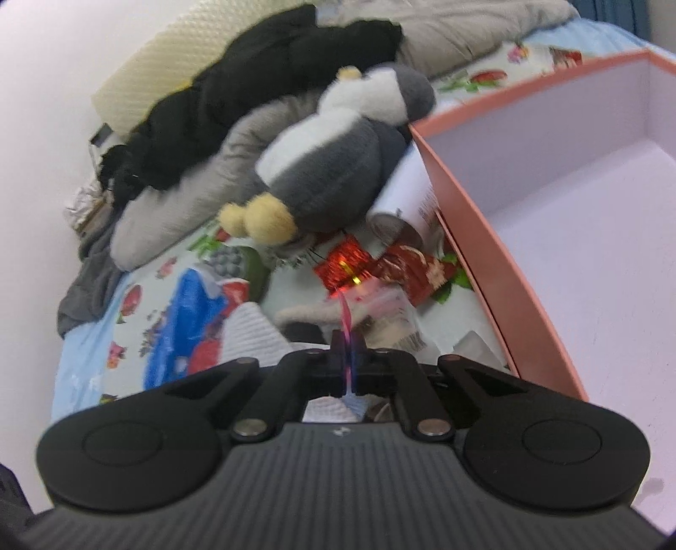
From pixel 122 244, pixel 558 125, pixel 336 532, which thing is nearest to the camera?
pixel 336 532

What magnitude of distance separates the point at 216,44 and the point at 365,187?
1652 mm

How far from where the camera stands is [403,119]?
1.116ft

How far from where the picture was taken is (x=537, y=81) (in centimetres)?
19.0

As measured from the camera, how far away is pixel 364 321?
0.809ft

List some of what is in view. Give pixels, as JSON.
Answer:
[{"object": "pink ribbon", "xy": [345, 317]}]

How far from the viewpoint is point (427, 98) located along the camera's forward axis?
35.1cm

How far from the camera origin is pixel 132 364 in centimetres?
39.3

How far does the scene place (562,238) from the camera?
229 mm

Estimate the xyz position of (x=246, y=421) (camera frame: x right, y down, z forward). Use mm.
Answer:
(-22, 36, 63)

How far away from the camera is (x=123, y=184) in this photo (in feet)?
2.320

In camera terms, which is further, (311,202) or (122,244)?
(122,244)

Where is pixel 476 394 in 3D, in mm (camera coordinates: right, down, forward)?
(35, 35, 72)

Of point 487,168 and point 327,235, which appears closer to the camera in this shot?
point 487,168

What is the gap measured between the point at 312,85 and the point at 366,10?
552mm

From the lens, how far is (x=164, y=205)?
0.565 metres

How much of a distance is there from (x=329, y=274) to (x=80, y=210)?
5.884 feet

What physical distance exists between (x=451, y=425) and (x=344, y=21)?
39.44 inches
